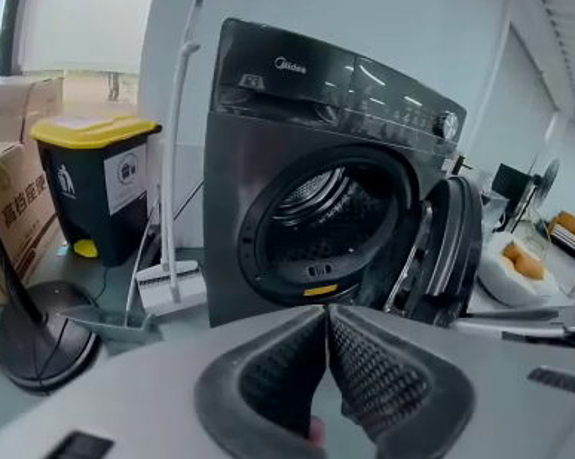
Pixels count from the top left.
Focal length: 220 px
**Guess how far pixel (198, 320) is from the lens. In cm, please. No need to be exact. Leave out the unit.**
84

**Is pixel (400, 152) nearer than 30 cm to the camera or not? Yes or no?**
No

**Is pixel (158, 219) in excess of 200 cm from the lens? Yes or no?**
No

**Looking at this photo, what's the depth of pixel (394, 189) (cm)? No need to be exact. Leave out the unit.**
53

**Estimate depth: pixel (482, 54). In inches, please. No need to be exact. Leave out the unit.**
43

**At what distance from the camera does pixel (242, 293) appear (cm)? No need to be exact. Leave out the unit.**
56

